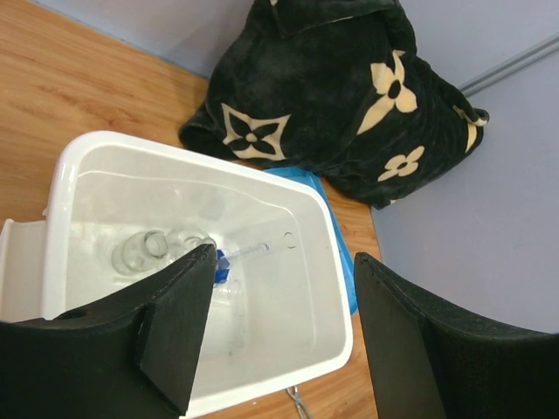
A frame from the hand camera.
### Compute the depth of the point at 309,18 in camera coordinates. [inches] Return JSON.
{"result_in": 17.7}

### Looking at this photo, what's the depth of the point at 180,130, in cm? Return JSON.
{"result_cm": 55.7}

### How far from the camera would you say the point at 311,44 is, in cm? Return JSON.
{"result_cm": 48.1}

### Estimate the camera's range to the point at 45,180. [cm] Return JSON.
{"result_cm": 40.0}

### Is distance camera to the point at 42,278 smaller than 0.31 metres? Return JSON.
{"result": true}

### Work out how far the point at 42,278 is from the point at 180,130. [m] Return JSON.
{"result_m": 0.382}

